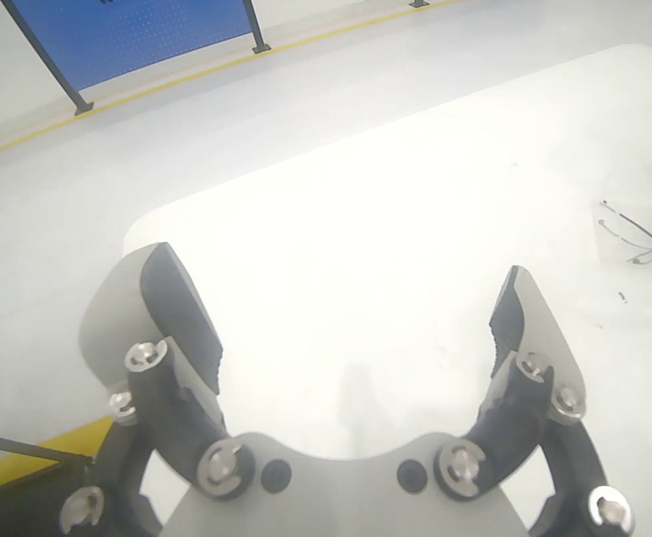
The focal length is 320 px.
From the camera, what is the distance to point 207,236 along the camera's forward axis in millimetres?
427

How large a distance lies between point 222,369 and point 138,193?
5.776 feet

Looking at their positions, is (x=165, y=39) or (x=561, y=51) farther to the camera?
(x=165, y=39)

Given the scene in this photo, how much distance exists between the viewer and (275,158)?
168.9cm

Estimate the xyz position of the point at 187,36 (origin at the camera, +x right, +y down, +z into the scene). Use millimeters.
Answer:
(-1042, -1736, 2334)

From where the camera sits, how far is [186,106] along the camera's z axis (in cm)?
220.5

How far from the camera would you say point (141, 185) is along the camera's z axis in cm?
177.7

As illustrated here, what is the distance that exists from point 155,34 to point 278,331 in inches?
113.44

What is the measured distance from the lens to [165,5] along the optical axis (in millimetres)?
2145

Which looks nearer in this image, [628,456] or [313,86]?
[628,456]

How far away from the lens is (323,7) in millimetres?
2421

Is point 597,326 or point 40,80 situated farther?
point 40,80

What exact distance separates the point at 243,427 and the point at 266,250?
0.195m

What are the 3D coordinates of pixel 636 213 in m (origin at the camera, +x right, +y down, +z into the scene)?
(0.353, -0.061, 0.323)

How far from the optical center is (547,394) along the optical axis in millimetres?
73

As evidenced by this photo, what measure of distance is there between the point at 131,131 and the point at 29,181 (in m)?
0.695

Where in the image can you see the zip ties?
[645, 234]

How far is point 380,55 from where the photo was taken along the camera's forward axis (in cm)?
214.1
